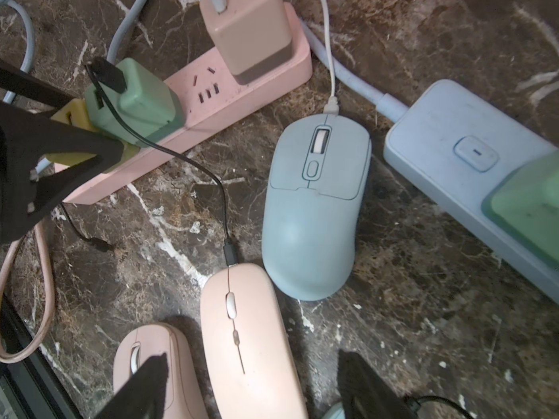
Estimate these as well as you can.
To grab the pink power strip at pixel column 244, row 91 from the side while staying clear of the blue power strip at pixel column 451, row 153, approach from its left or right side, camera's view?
left
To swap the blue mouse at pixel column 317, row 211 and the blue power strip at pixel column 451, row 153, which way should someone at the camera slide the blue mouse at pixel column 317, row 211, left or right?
right
